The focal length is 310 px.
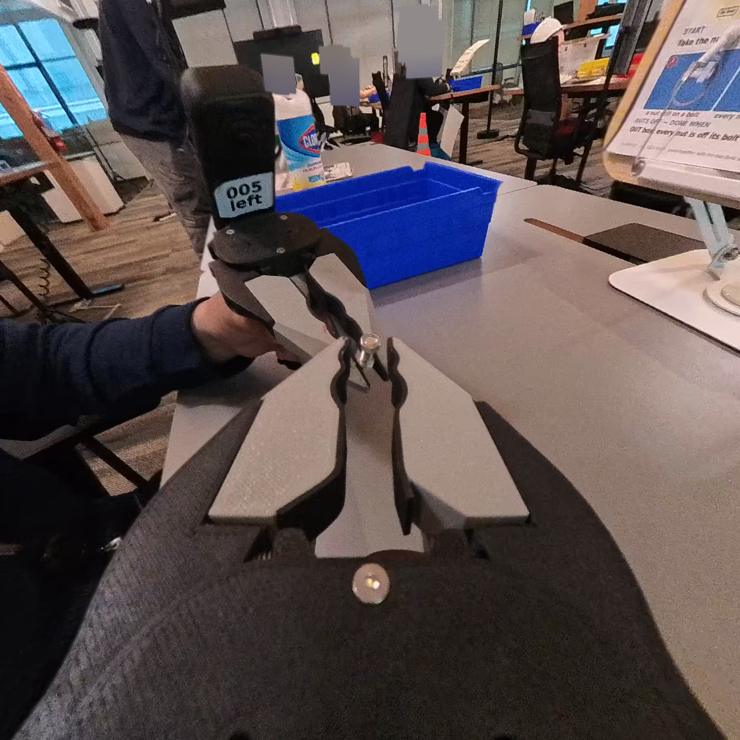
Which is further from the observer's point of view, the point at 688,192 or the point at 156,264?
the point at 156,264

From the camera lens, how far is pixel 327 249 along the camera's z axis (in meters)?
0.219

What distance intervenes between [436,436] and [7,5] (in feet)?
25.435

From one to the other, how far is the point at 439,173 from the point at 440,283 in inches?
9.02

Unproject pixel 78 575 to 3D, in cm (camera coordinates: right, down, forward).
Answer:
(-24.3, 17.1, 25.8)

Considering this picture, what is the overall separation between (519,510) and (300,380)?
0.234ft

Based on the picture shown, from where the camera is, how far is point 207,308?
0.897 ft

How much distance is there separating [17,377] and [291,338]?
335 millimetres

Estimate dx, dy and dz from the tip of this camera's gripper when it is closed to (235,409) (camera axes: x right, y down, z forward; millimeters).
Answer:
(-133, 53, 155)

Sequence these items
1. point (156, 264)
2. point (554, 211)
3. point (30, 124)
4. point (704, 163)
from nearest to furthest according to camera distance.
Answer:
point (704, 163)
point (554, 211)
point (156, 264)
point (30, 124)

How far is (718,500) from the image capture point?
19.3 cm

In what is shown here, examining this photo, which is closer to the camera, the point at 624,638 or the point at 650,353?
the point at 624,638

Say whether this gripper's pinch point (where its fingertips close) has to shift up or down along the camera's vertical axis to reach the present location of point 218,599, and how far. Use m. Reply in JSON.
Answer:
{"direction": "down", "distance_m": 0.050}

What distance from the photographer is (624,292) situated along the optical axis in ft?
1.179

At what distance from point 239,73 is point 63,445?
486 millimetres

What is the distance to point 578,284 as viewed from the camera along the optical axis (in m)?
0.387

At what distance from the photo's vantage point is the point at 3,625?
21.2 cm

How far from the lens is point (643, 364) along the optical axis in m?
0.280

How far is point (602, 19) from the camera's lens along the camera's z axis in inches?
136.28

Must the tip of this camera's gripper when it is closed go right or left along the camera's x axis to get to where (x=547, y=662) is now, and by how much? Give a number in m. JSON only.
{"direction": "right", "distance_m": 0.024}

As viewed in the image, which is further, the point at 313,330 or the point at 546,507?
the point at 313,330

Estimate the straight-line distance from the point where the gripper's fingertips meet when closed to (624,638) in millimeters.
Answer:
125

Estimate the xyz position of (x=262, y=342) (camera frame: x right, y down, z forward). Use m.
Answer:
(-0.093, -0.024, 0.270)

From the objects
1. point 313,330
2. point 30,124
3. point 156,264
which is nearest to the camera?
point 313,330

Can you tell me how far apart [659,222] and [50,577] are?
2.757 feet

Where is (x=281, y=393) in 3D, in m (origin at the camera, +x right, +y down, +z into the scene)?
(-0.028, 0.007, 0.098)

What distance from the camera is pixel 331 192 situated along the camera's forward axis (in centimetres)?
52.6
